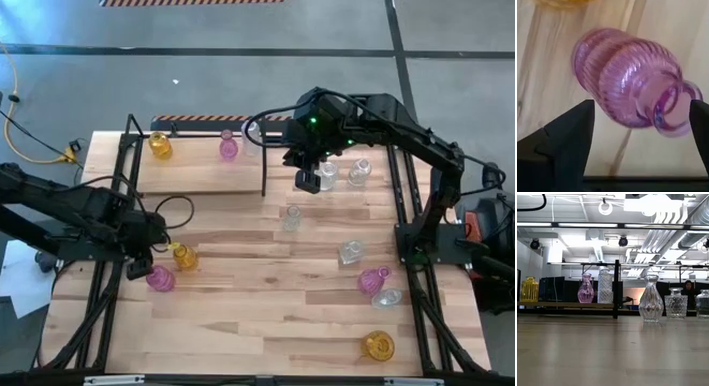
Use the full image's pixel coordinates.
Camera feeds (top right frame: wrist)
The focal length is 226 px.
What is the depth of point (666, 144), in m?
0.290
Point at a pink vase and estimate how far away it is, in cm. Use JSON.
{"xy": [634, 85], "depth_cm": 13.0}
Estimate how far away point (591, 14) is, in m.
0.211
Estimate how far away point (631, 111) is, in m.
0.130
